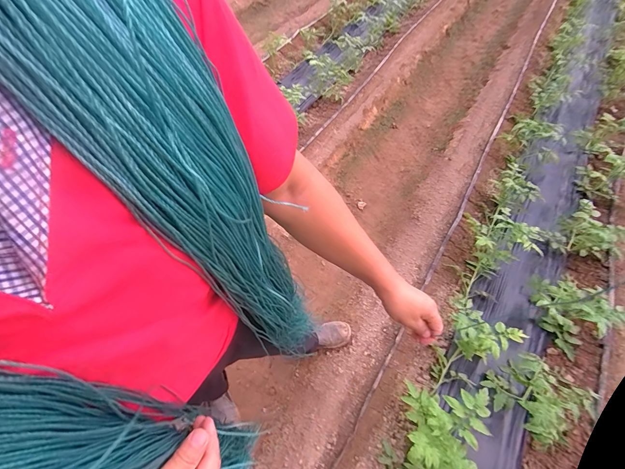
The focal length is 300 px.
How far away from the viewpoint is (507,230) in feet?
4.217

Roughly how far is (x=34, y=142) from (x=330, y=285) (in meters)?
1.315

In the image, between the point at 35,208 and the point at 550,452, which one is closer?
the point at 35,208

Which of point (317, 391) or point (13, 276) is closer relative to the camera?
point (13, 276)

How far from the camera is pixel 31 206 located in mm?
126

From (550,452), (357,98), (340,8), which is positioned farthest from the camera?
(340,8)

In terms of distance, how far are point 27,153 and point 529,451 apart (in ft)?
4.927

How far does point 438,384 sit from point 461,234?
2.349ft

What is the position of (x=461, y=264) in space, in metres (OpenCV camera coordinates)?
(0.691, 0.139, 1.398)

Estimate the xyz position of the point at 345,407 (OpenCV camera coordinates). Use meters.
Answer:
(0.116, 0.610, 1.060)

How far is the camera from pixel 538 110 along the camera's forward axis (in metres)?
2.076

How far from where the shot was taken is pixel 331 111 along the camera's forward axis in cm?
186.2

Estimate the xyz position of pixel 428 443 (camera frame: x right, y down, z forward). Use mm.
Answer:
(328, 591, 851)

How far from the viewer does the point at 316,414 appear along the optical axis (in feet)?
3.448

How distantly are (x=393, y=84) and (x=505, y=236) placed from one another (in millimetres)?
1403

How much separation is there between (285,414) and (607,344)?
1.331 meters

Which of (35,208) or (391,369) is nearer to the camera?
(35,208)

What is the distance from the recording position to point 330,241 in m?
0.419

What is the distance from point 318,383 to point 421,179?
1210 mm

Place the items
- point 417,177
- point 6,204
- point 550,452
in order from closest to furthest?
point 6,204 < point 550,452 < point 417,177

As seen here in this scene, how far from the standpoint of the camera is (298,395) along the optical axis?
44.26 inches

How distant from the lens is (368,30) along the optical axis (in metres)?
2.327

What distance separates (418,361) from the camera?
1177 mm
